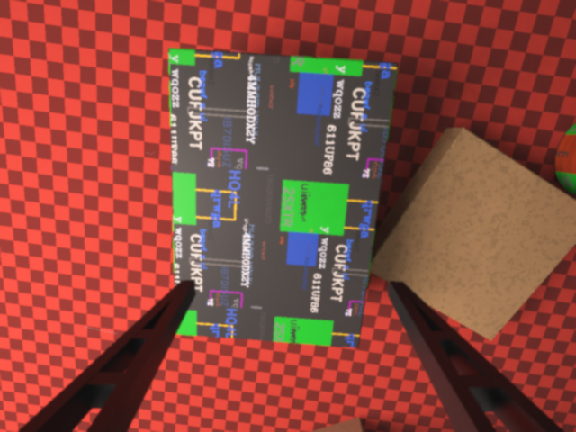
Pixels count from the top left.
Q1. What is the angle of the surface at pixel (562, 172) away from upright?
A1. 0°.

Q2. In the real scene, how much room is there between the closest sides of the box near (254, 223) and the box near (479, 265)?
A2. 7 millimetres.

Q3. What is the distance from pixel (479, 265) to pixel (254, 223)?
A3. 141 millimetres.

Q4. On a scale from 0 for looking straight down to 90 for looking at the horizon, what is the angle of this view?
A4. 14°.

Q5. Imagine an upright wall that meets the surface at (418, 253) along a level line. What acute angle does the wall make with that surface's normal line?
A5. 0°.

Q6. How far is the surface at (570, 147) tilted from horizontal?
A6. 90°.

